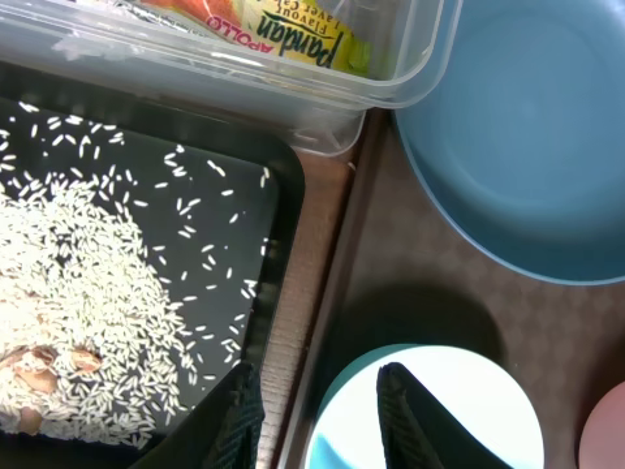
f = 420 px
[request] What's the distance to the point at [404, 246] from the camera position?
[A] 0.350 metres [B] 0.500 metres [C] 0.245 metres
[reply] [C]
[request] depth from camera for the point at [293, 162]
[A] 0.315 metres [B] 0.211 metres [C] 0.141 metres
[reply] [B]
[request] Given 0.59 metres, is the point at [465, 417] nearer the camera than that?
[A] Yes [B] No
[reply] [A]
